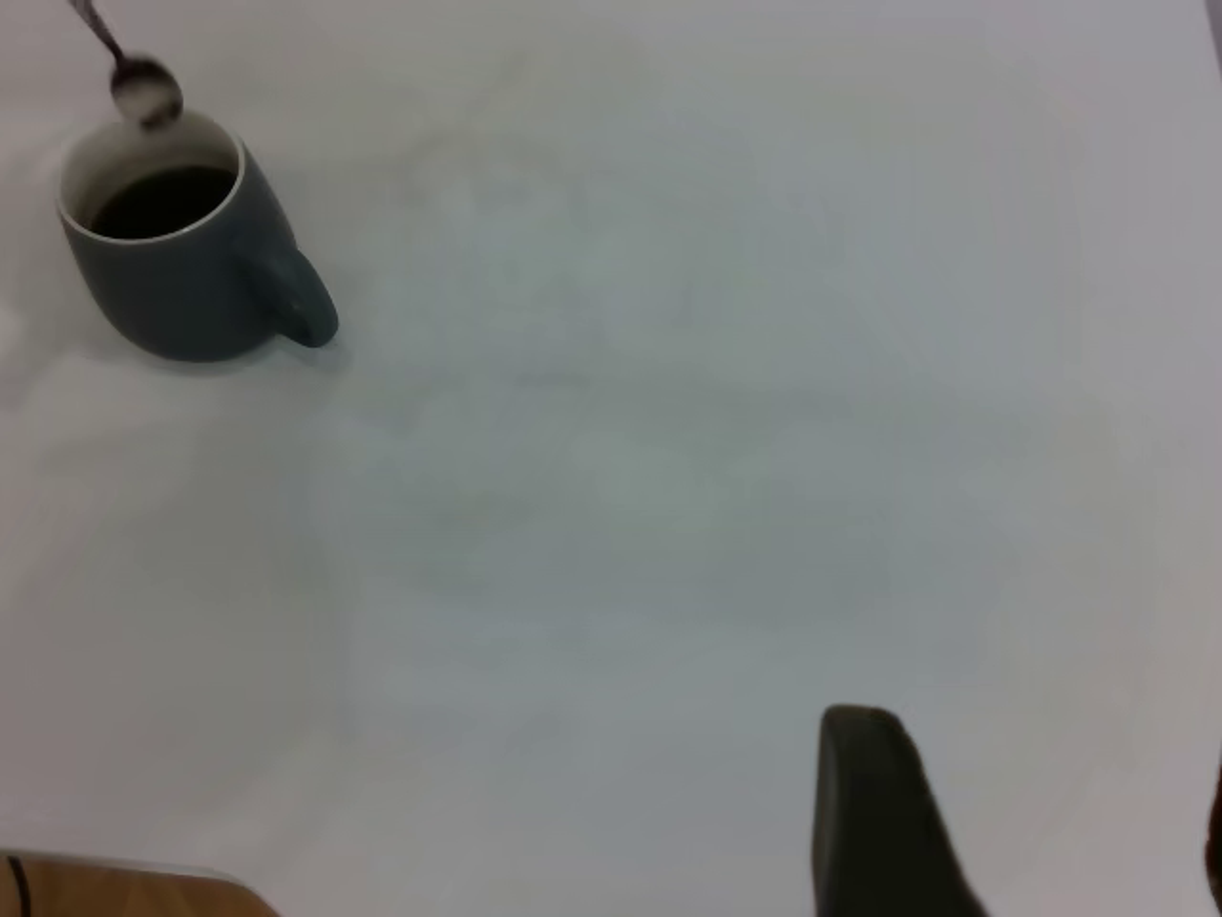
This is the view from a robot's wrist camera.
Input: Which side of the image, right or left, is farther from the cup?
Output: right
Input: Is the cup's pixel x-coordinate less than half the image width?
Output: yes
